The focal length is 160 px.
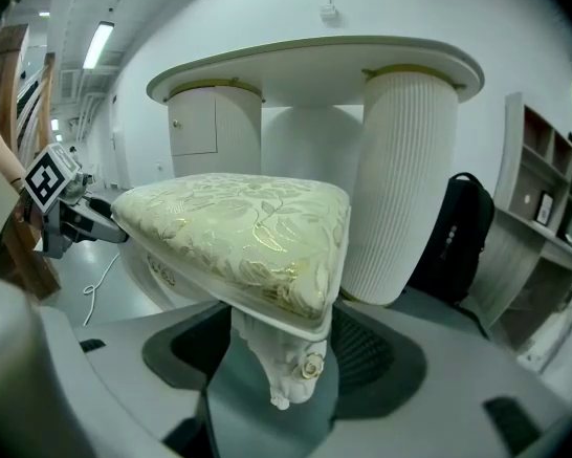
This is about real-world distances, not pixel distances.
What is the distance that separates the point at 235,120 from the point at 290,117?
452 mm

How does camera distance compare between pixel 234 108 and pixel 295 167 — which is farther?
pixel 295 167

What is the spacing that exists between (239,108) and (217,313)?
2.086ft

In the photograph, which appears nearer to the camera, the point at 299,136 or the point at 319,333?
the point at 319,333

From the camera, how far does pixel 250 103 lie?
1.624 ft

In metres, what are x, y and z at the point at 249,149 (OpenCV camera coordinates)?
(-0.143, -0.320, 0.585)

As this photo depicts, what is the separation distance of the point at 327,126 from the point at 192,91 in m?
0.669

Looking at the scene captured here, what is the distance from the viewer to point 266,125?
2.807 ft

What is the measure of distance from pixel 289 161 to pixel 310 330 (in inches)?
38.19

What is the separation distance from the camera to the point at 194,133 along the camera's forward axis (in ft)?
1.506

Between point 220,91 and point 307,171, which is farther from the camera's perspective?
point 307,171

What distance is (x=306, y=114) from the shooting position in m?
0.768

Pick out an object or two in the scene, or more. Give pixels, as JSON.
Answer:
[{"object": "stool", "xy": [246, 234]}, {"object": "table", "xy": [329, 62]}, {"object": "black backpack", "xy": [459, 234]}]

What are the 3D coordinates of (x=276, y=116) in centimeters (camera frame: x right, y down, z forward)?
(-5.3, -66.2, 81.7)

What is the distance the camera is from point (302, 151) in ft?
2.859

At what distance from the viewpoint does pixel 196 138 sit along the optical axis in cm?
46.9

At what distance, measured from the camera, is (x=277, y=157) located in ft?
3.076

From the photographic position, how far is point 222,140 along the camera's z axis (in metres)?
0.500
